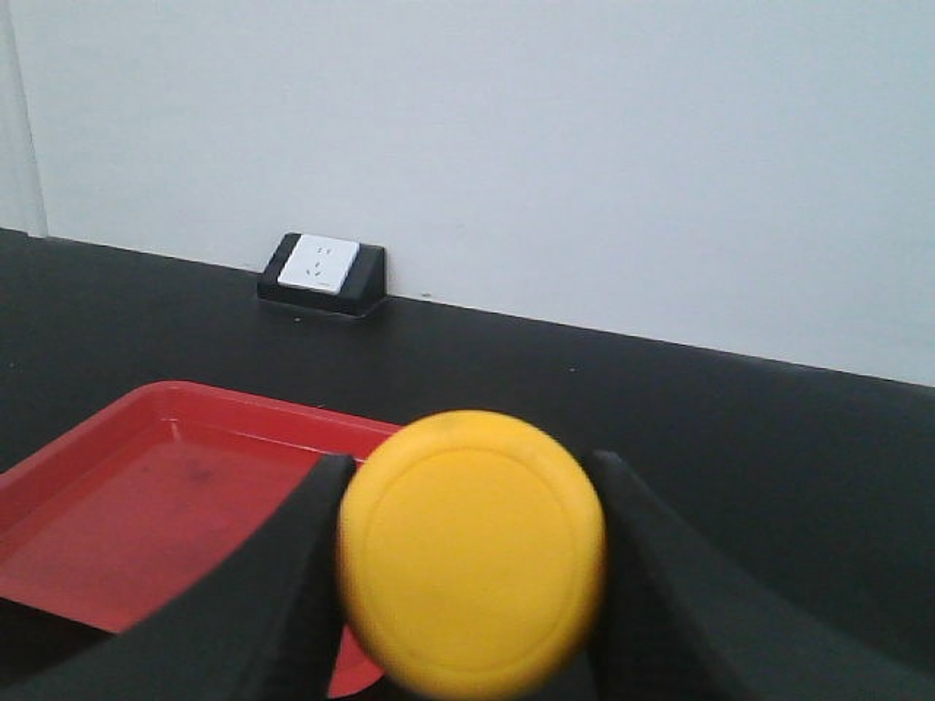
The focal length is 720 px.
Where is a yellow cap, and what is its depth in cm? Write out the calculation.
Location: (472, 529)
Opposite edges: (339, 555), (604, 555)
Span in the image = 604 − 339 = 265 px
True span ≈ 3.5 cm
Distance = focal length × true span / span in the image = 720 × 3.5 / 265 = 9.5 cm
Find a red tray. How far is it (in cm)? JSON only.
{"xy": [132, 504], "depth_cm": 55.7}
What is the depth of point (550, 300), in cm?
93.6
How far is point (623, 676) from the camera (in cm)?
9.2
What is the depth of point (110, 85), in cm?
100.6
